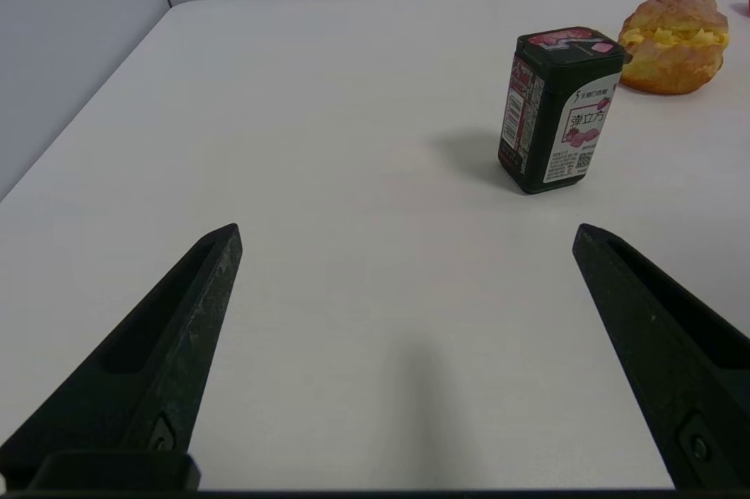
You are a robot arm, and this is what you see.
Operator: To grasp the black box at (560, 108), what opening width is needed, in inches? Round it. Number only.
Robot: 2
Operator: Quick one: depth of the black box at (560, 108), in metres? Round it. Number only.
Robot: 0.23
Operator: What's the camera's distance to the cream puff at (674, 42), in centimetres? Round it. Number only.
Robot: 32
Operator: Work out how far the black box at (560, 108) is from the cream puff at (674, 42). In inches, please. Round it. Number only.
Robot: 7
